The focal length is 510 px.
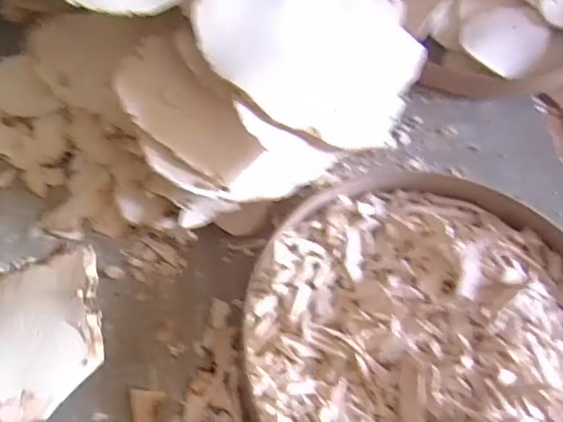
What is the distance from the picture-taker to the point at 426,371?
377 mm

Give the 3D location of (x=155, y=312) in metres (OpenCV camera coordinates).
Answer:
(-0.104, 0.084, 0.411)

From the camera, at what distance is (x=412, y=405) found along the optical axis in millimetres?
376

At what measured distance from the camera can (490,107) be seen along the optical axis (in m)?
0.57

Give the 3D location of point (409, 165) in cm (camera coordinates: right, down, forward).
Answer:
(12.8, -4.6, 52.9)

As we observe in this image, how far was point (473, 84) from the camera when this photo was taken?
56.5 cm

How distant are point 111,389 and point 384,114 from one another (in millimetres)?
300

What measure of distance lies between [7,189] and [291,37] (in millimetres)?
288

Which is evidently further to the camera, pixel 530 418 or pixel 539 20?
pixel 539 20

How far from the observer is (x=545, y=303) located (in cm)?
42.7

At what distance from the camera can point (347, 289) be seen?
1.428ft

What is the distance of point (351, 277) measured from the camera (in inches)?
17.19

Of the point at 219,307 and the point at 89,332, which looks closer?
the point at 89,332

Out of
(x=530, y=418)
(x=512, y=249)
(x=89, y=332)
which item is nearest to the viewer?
(x=89, y=332)

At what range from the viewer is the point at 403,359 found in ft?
1.28

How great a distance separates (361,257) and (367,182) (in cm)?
7.8

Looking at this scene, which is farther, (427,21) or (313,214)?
(427,21)

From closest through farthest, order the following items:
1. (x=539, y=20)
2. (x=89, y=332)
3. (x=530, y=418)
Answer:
1. (x=89, y=332)
2. (x=530, y=418)
3. (x=539, y=20)

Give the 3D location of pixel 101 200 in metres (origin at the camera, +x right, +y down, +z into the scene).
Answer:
(-0.163, -0.010, 0.448)

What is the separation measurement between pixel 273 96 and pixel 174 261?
0.17 metres

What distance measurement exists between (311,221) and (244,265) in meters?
0.07

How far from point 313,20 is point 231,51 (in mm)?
78

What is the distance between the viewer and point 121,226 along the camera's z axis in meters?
0.45
